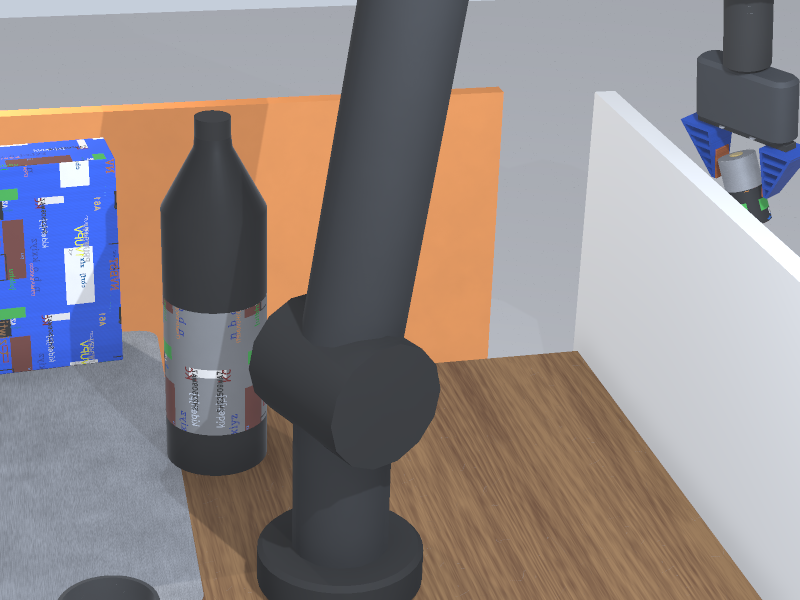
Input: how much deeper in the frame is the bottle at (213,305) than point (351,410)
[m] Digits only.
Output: 0.20
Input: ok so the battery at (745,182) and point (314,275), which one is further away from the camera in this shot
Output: battery at (745,182)
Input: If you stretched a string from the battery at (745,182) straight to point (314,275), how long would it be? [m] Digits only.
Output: 0.43
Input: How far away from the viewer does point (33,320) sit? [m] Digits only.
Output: 1.64
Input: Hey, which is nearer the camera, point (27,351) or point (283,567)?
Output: point (283,567)
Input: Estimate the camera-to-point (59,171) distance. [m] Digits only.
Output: 1.59
